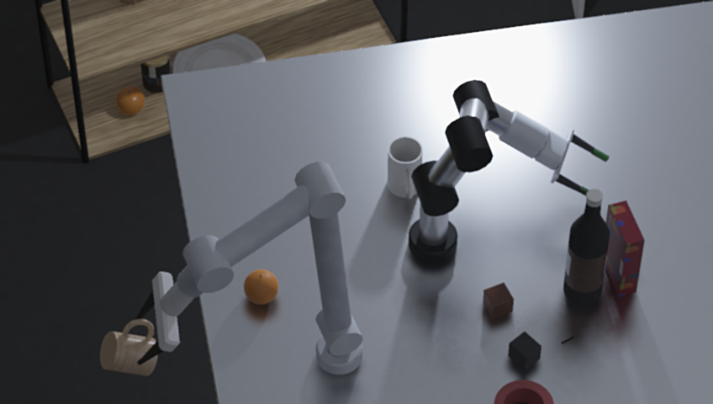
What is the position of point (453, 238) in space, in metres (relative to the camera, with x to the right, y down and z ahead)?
(0.191, 0.072, 4.932)

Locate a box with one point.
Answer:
(624,248)

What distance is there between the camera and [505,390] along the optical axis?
4704 mm

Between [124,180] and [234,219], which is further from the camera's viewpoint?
[124,180]

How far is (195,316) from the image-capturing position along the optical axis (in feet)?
19.41

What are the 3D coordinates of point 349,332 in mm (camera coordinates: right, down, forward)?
(-13, 243, 4690)

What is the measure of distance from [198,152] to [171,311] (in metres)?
0.77

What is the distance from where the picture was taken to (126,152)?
6.21 metres

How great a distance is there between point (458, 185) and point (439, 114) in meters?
0.19

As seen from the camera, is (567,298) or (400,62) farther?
(400,62)

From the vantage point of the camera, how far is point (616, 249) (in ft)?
15.83

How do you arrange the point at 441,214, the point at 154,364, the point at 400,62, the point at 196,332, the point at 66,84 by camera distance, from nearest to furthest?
the point at 154,364 < the point at 441,214 < the point at 400,62 < the point at 196,332 < the point at 66,84

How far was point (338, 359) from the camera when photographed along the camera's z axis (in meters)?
4.76

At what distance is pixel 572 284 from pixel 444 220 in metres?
0.28

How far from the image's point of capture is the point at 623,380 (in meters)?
4.78

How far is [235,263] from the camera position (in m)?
4.32

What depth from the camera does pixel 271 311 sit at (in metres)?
4.87

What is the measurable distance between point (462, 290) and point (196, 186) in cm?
58.7
